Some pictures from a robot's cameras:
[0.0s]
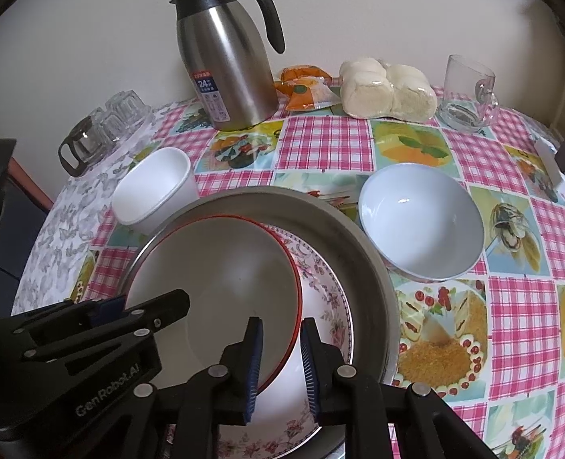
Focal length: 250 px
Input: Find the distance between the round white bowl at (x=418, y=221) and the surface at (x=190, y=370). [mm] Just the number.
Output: 229
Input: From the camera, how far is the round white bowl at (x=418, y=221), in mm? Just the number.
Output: 209
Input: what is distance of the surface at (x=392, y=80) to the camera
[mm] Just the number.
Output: 285
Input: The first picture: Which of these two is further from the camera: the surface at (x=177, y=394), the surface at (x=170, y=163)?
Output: surface at (x=170, y=163)
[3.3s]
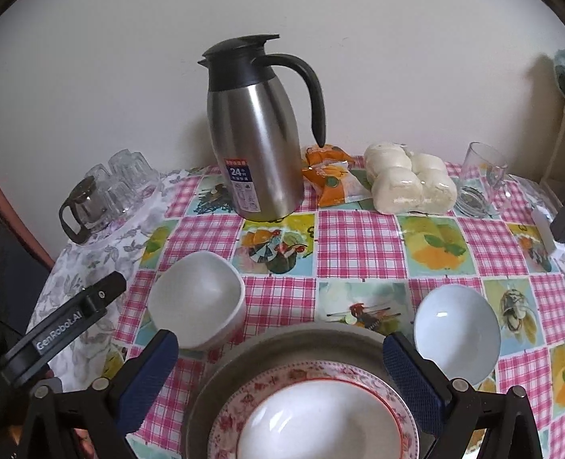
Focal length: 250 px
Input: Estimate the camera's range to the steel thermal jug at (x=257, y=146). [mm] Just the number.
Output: 304
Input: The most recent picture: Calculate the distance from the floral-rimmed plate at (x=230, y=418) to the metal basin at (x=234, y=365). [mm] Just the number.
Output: 51
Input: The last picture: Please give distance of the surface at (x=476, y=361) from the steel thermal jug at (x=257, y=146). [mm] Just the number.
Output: 364
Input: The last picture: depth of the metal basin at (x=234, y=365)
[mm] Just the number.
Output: 195
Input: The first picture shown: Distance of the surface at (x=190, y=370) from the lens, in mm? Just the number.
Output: 138
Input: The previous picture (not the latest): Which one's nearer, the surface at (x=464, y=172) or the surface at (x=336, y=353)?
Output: surface at (x=336, y=353)
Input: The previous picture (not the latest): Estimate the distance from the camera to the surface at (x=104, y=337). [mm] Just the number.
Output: 76
